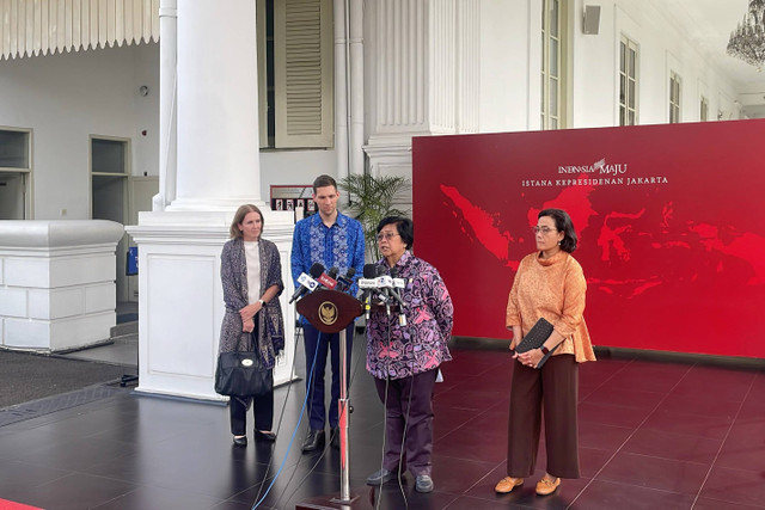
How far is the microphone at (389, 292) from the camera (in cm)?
381.8
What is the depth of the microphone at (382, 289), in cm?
382.0
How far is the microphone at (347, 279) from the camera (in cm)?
396.3
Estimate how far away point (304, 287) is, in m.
3.881
